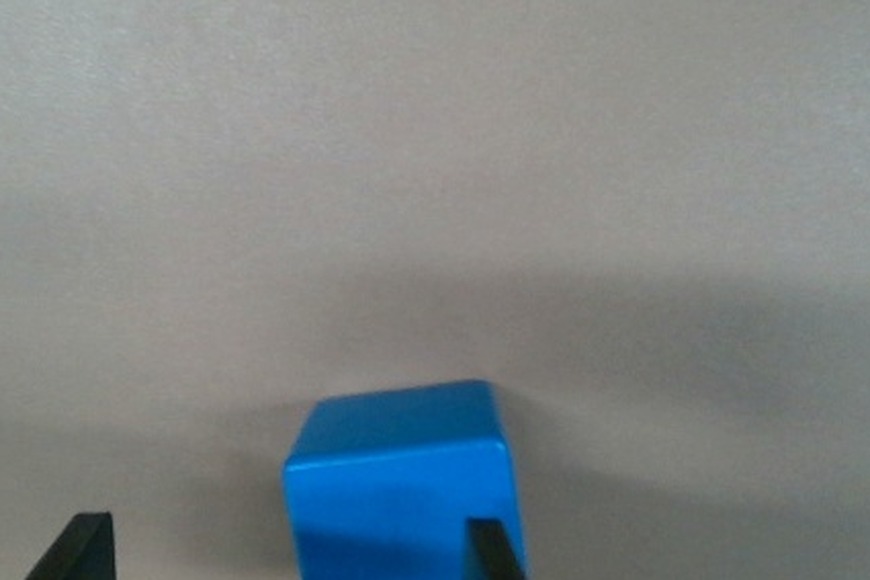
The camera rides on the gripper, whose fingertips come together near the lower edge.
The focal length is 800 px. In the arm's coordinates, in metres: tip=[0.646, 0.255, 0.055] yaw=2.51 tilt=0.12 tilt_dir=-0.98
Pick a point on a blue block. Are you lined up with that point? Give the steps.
Blue block: pixel (389, 470)
Spot straight below the gripper: (299, 540)
Offset right in the image ≈ 0.019 m
Offset up in the image ≈ 0.016 m
Image right, in the arm's axes = (cos(yaw), sin(yaw)) = (cos(2.51), sin(2.51)) = (-0.807, 0.590)
Image up, in the arm's axes = (-sin(yaw), cos(yaw)) = (-0.590, -0.807)
Move = offset right × image right + offset up × image up = 0.019 × (-0.807, 0.590) + 0.016 × (-0.590, -0.807) = (-0.025, -0.002) m
Target = tip + move = (0.646, 0.255) + (-0.025, -0.002) = (0.621, 0.253) m
Length of the move = √((-0.025)² + (-0.002)²) = 0.025 m
Lined up (within 0.02 m)? 0.025 ≥ 0.02, so no
